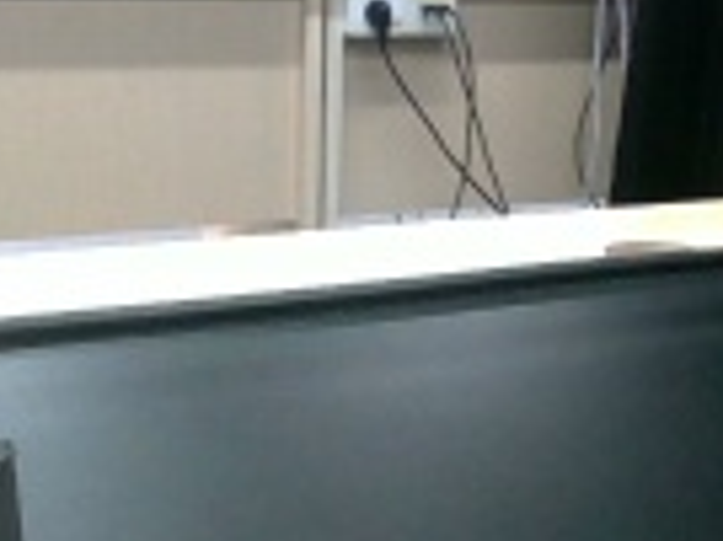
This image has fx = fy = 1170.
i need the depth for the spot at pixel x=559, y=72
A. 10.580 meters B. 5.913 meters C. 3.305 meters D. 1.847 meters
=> D. 1.847 meters
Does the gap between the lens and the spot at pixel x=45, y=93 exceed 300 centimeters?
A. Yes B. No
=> B. No
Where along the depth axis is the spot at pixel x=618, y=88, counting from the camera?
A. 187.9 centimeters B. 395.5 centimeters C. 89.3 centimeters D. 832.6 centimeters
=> A. 187.9 centimeters
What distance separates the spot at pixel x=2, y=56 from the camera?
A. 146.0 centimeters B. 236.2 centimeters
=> A. 146.0 centimeters
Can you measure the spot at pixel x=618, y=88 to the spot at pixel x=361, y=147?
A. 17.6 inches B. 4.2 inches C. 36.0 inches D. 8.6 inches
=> A. 17.6 inches
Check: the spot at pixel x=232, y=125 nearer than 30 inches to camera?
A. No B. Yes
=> A. No
